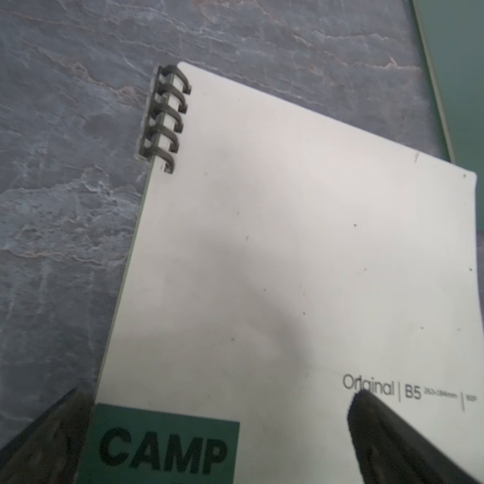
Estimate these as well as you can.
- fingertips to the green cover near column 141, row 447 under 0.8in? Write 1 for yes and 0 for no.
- 0
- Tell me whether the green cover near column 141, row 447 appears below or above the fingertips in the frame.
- In the frame, the green cover near column 141, row 447 is below the fingertips.
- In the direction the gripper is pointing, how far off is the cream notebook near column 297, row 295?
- Looks like 0.038m.
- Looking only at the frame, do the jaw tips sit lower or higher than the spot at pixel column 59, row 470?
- The jaw tips are higher in the frame.
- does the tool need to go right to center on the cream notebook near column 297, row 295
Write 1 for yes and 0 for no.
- 1
